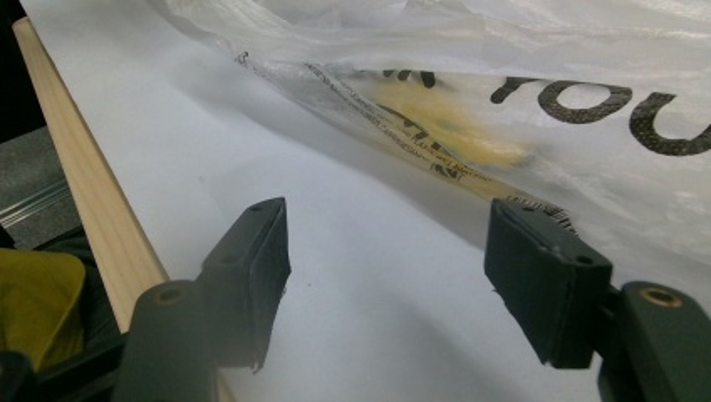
Query: Tell me if the bag at pixel (544, 101) is beyond 20 centimetres from the camera. (yes/no)
Result: no
Query: Ranking pixel (176, 69) and pixel (396, 272) by distance from the camera, which comes out farther?
Result: pixel (176, 69)
Query: Taking pixel (131, 226) as the reference, how far behind it is pixel (195, 62) in depth, in cm? Round it. Spell it out.
Result: ten centimetres
